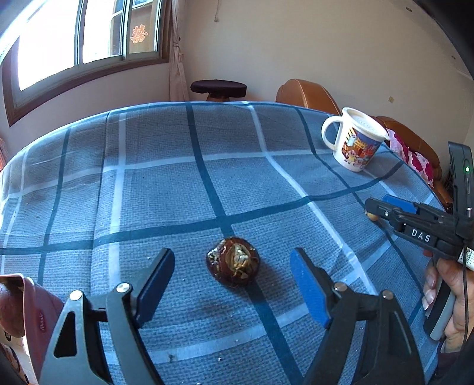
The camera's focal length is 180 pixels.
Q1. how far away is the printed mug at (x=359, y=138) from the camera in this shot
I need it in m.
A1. The printed mug at (x=359, y=138) sits about 0.232 m away.

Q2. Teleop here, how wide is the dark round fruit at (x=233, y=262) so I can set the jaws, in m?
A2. About 0.037 m.

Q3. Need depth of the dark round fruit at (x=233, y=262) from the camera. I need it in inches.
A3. 4.8 in or so.

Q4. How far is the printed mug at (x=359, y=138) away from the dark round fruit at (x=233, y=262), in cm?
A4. I get 28.1 cm.

